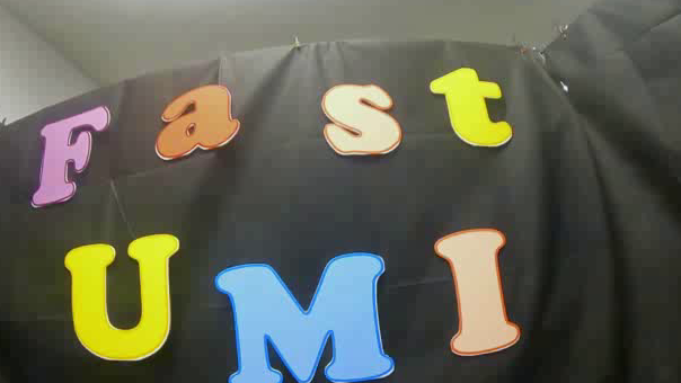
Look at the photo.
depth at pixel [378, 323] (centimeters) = 78.4
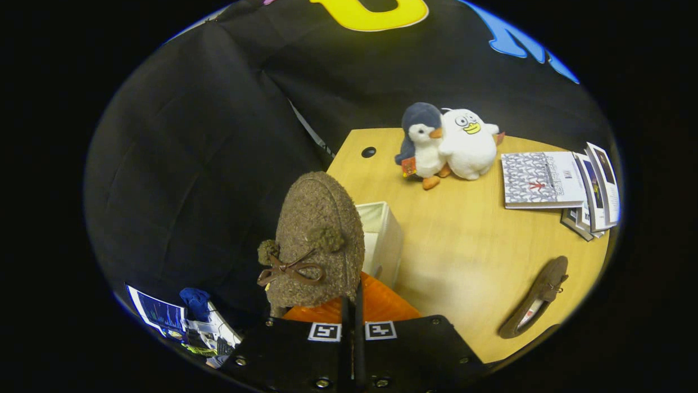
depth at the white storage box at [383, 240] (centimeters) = 28.0
